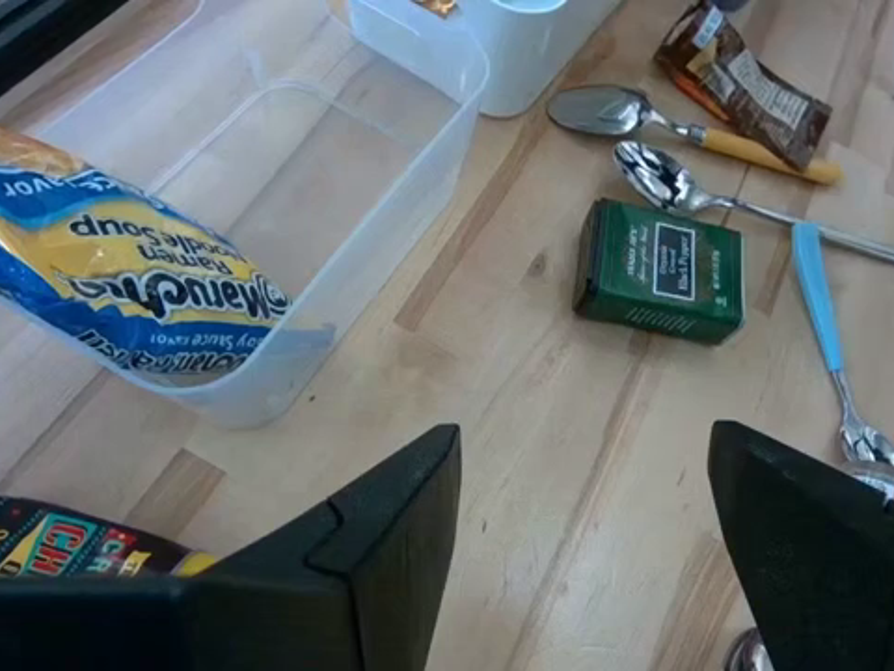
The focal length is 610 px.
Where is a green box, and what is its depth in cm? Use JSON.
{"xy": [662, 260], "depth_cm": 30.3}
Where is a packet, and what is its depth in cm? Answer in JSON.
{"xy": [777, 114], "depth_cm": 39.7}
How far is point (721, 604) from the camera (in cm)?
27.4
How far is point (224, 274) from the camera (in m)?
0.225
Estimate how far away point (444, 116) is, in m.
0.351
